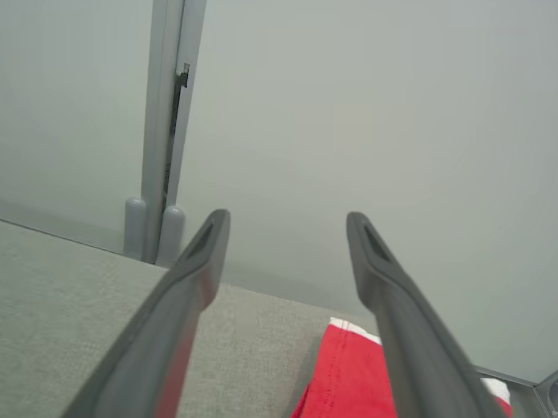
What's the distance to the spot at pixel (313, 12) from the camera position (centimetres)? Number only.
36.8

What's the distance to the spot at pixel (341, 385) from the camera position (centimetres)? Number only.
21.4

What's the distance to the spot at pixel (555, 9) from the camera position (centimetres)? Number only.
33.1

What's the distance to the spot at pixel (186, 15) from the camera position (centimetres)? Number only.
38.6

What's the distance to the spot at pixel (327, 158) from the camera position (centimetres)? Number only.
47.2

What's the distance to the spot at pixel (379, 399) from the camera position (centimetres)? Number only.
21.3

